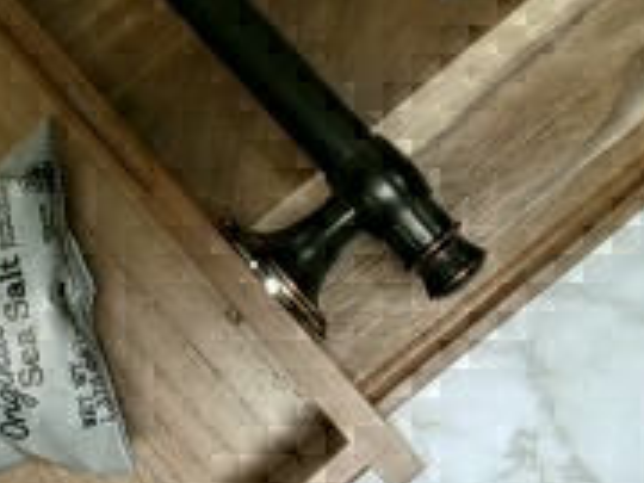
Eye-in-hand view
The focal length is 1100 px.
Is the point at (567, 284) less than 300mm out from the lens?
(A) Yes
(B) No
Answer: B
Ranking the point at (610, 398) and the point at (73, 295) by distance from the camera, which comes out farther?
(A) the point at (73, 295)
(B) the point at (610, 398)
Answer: B
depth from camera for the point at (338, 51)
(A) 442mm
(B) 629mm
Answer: A
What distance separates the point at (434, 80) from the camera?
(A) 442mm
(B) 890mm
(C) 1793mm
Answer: A
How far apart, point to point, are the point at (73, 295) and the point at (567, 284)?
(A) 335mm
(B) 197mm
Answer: B
